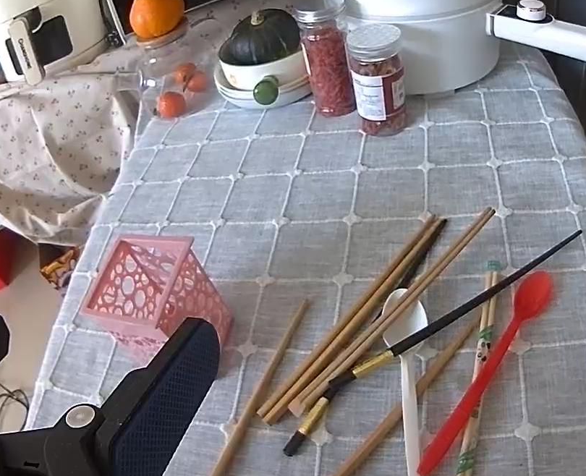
**Estimate depth: the white pot at pixel x=425, y=10. In inches, please. Roughly is fine.**
16

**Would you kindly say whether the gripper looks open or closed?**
It appears open

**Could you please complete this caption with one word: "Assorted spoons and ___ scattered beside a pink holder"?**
Chopsticks

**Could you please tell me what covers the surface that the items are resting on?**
A grey tablecloth with white grid lines

